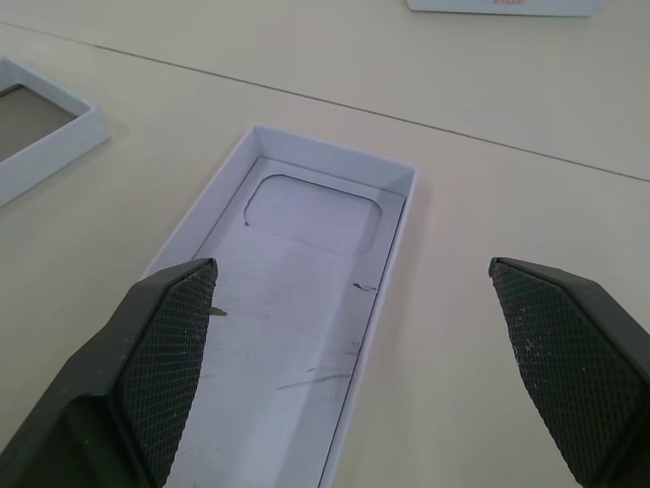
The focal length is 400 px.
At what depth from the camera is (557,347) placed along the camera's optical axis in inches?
2.94

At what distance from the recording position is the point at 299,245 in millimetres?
206

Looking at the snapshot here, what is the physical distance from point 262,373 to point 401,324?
6.2 cm

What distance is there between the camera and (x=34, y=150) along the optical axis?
0.21 m

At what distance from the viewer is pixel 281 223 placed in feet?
0.70

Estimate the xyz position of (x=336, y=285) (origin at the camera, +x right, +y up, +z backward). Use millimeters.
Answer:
(8, -20, -192)

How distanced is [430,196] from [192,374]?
173 mm

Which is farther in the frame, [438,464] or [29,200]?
[29,200]

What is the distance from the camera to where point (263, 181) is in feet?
0.75

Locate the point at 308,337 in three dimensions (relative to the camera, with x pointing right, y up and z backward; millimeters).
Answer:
(-5, -40, -173)

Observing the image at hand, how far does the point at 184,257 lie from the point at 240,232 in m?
0.03

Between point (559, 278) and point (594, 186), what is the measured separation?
7.88 inches

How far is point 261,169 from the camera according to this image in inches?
9.15

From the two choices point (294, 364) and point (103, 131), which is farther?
point (103, 131)

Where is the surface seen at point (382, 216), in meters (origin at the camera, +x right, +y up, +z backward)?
(0.034, 0.015, -0.219)

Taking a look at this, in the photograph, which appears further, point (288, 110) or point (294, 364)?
point (288, 110)

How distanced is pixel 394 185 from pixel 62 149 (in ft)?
0.61

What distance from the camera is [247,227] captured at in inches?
8.22

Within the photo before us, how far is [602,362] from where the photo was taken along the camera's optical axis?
0.06m

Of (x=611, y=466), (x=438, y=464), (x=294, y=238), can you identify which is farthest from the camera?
(x=294, y=238)

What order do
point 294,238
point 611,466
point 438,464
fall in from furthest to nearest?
point 294,238
point 438,464
point 611,466

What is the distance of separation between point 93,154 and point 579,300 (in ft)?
0.83

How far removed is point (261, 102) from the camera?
268 mm
